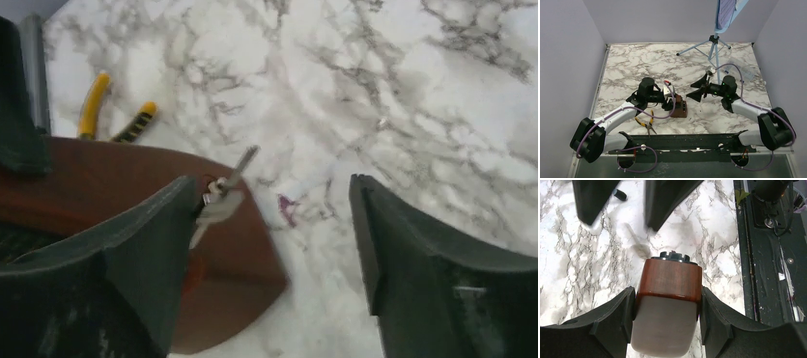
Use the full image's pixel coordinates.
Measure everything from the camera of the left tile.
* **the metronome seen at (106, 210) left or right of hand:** left
